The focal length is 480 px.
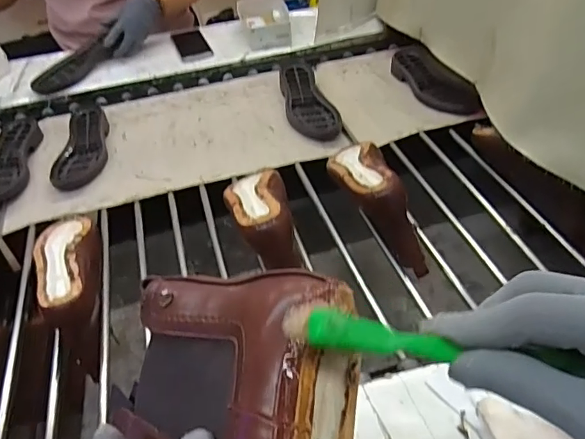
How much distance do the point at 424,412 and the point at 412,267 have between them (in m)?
0.226

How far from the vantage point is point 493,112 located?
2.438ft

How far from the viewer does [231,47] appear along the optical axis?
3.812ft

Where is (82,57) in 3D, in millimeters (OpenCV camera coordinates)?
(-512, -394, 1178)

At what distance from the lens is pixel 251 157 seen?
0.895 meters

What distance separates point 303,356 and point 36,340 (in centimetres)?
60.6

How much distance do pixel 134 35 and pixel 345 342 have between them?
116.0cm

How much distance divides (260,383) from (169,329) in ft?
0.238

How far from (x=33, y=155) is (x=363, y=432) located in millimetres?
808

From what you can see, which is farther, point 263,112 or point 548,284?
point 263,112

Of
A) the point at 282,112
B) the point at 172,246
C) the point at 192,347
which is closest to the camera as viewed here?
the point at 192,347

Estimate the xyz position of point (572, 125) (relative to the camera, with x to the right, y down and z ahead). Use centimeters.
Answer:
(36.1, -12.1, 62.3)

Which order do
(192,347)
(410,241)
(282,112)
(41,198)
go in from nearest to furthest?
(192,347)
(410,241)
(41,198)
(282,112)

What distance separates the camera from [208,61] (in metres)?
1.140

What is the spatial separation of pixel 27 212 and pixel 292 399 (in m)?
0.795

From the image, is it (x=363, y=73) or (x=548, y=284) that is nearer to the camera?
(x=548, y=284)

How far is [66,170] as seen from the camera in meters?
0.893

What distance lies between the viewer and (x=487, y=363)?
0.204 m

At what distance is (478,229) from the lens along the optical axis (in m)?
0.765

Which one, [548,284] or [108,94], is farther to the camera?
[108,94]

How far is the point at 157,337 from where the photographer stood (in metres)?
0.257

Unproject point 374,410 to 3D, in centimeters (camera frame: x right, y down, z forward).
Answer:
(8.4, 19.4, 49.2)

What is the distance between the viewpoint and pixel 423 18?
3.419 ft
